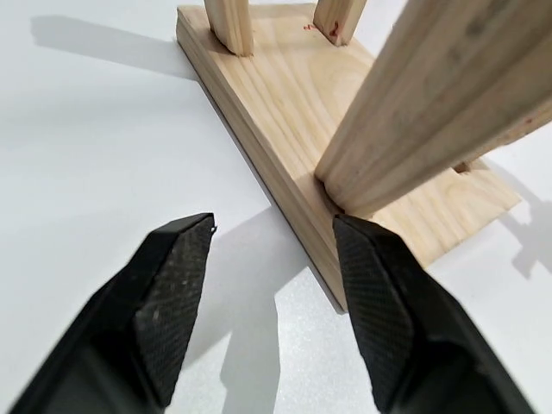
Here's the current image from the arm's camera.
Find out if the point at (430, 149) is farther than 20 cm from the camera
Nope
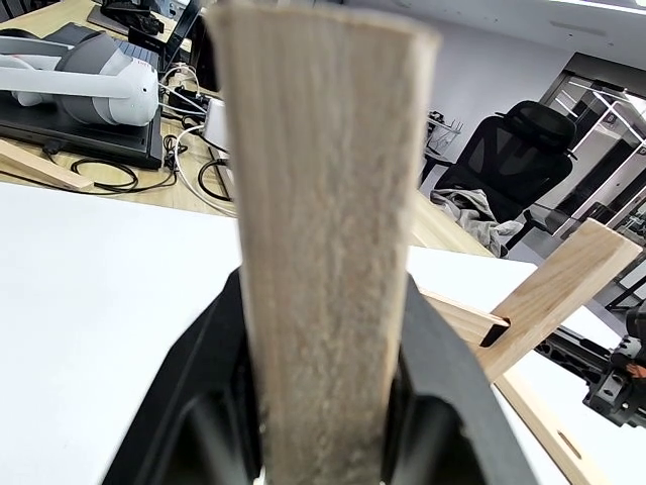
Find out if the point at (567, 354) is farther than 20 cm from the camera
Yep
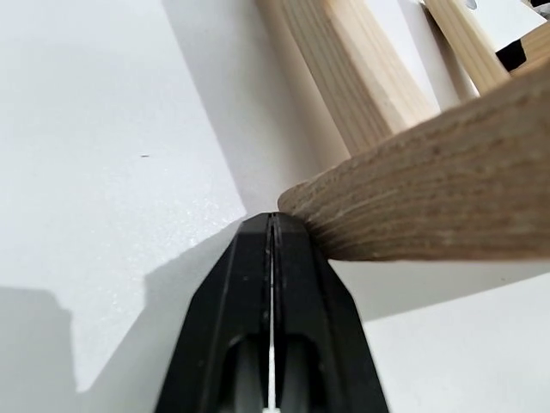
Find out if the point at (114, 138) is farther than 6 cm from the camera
Yep
